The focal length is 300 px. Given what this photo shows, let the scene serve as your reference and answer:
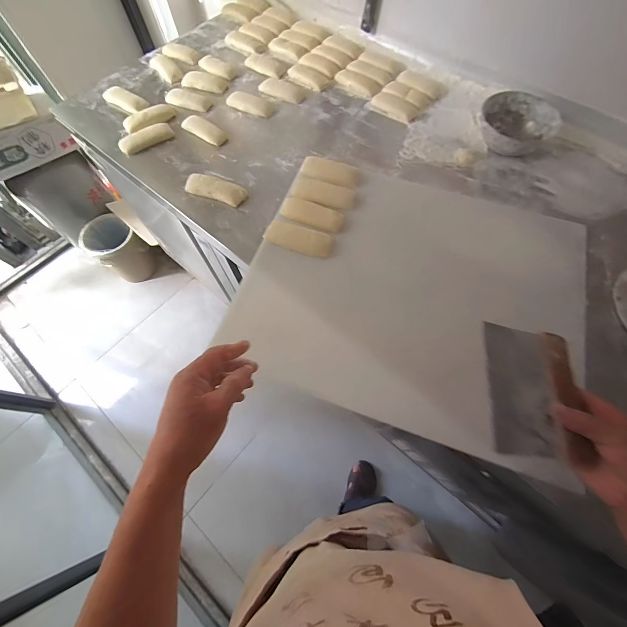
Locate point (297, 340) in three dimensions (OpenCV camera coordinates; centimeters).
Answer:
(-3.0, 5.0, 56.4)

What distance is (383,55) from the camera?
0.836 metres

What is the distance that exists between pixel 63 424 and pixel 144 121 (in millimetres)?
1293

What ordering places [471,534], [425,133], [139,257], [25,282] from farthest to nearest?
[25,282], [139,257], [471,534], [425,133]

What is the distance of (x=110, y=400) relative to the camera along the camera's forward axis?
4.716 ft

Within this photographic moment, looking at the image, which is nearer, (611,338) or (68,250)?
(611,338)

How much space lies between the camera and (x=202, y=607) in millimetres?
1031

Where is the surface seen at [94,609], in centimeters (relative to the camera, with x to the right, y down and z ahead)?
(-17.5, 23.6, 24.1)

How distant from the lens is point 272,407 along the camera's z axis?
127.5 cm

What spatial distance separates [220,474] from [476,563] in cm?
94.2

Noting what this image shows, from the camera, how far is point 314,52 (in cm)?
85.3

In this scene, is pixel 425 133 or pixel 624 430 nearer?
pixel 624 430

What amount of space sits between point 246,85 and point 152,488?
3.072 feet

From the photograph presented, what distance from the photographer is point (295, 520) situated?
1.190 meters

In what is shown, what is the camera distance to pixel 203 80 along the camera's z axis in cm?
80.4

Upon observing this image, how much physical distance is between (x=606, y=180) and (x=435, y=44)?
52.7 centimetres

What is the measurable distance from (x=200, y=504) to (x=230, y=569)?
0.824ft

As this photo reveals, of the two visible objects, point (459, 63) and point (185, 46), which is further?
point (185, 46)

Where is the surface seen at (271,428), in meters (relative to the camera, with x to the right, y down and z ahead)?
(-0.175, 0.481, 1.266)

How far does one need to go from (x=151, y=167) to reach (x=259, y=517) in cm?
125.3

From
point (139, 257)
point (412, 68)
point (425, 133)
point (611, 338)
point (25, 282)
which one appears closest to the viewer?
point (611, 338)

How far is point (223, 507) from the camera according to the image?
1.166 m

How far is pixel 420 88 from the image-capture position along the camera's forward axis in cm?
77.2
